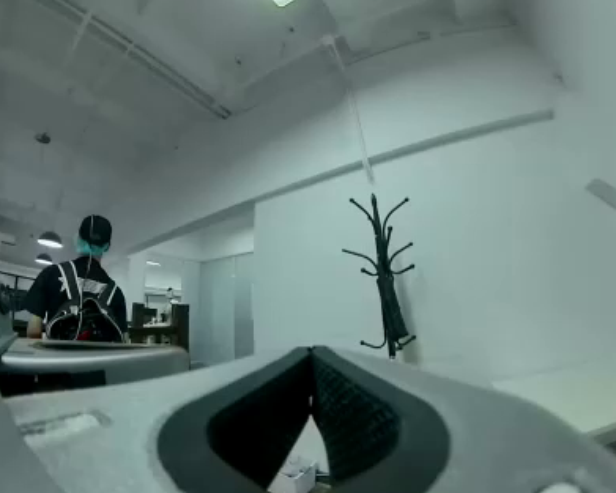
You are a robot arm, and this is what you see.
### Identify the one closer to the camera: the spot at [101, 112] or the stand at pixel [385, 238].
stand at pixel [385, 238]

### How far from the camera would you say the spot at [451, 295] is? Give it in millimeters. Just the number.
1198

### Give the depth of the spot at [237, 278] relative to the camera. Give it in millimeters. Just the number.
5307

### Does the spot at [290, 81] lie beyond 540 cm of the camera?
No

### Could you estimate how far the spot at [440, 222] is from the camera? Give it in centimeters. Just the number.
130.1

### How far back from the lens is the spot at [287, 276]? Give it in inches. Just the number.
71.9

